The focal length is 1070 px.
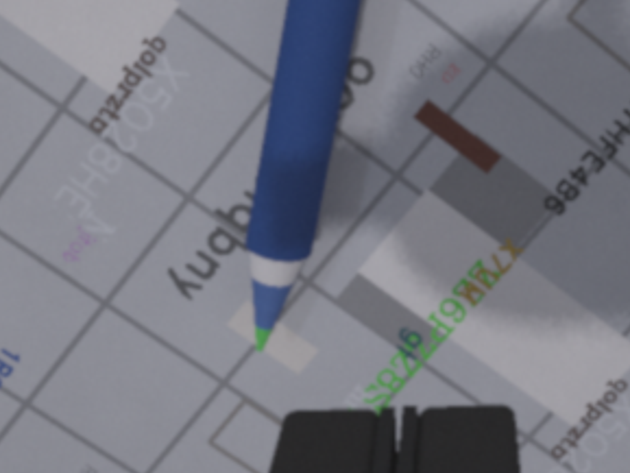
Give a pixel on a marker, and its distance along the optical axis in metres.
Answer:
(306, 96), 0.250 metres

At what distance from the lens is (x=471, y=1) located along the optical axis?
9.98 inches

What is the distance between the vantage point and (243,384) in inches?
11.79

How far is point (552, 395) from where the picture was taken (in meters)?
0.291

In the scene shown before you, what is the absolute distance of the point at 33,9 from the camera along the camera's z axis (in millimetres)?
267

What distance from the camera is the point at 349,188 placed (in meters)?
0.275

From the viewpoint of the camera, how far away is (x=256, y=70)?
26.6 cm

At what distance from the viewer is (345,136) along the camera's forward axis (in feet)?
0.886

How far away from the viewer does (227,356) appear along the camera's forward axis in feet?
0.973
